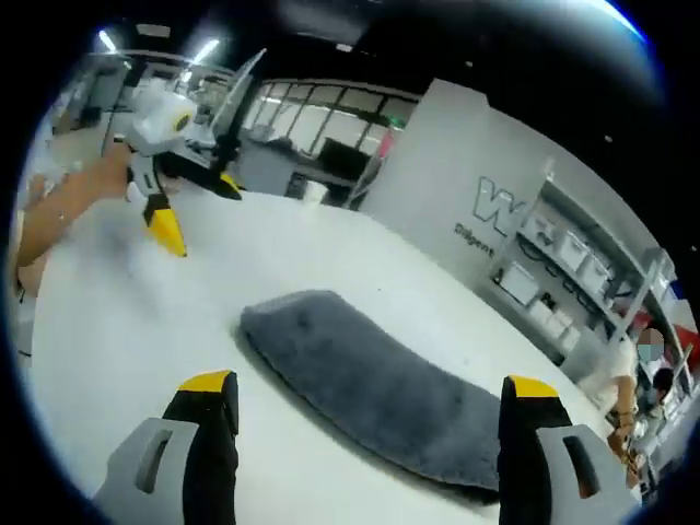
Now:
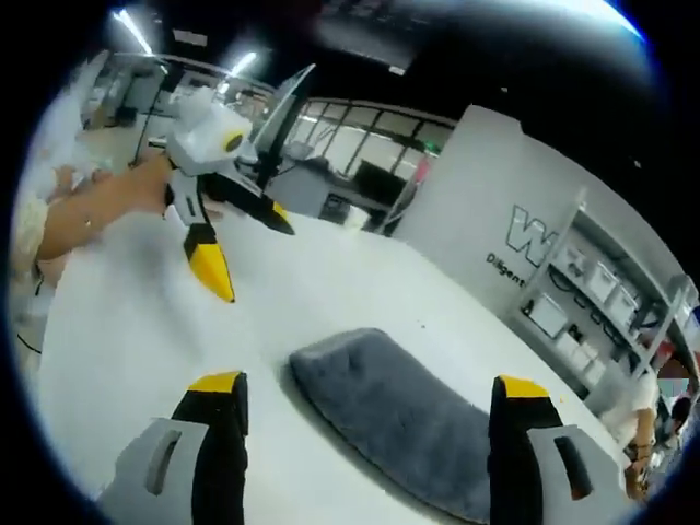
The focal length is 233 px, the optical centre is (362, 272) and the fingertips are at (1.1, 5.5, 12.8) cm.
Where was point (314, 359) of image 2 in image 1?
[264, 315]
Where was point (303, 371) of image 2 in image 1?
[253, 325]
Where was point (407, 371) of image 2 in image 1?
[360, 330]
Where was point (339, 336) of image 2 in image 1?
[290, 295]
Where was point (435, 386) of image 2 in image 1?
[390, 345]
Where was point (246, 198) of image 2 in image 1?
[196, 171]
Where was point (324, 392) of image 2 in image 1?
[273, 345]
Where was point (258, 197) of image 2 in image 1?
[206, 168]
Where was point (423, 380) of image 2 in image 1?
[377, 338]
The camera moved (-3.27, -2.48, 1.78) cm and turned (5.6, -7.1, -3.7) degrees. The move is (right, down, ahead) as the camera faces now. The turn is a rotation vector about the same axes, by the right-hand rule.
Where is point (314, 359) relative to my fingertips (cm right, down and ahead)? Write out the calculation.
In image 1: (264, 315)
Lens distortion: too large to triangulate
Depth by eye ≈ 20.3 cm
Right of the camera ≈ -4.5 cm
Down from the camera ≈ 8.1 cm
Offset = (right, down, depth) − fingertips = (-4.5, 8.1, 20.3) − (1.1, 5.5, 12.8) = (-5.6, 2.6, 7.5) cm
Between the fingers? no
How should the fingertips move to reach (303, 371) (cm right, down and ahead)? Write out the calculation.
In image 1: (253, 325)
Lens distortion: too large to triangulate
Depth by eye ≈ 19.1 cm
Right of the camera ≈ -5.3 cm
Down from the camera ≈ 8.9 cm
Offset = (right, down, depth) − fingertips = (-5.3, 8.9, 19.1) − (1.1, 5.5, 12.8) = (-6.4, 3.4, 6.3) cm
Between the fingers? no
